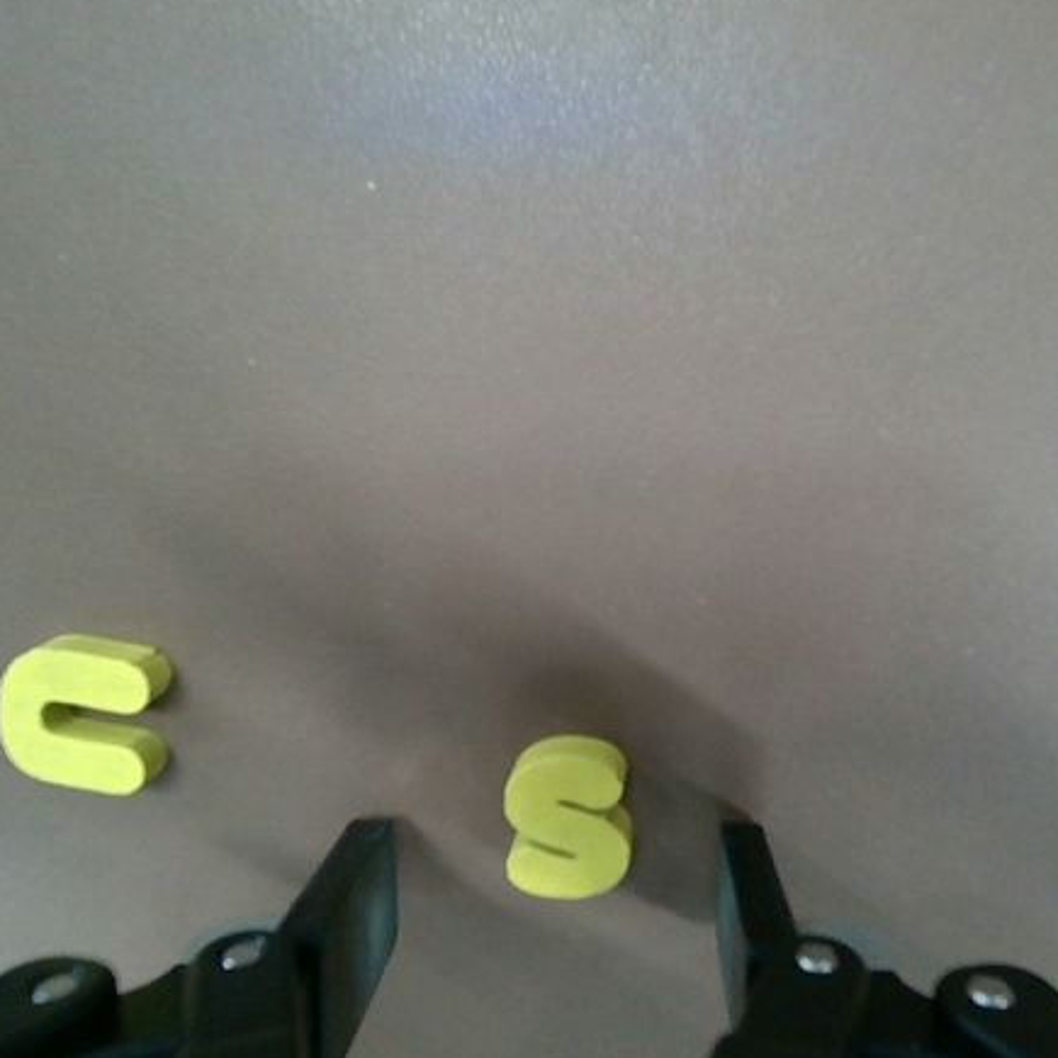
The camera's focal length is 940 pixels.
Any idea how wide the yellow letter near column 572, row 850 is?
Approximately 0.8 inches.
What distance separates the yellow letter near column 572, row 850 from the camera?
Approximately 5.8 inches.
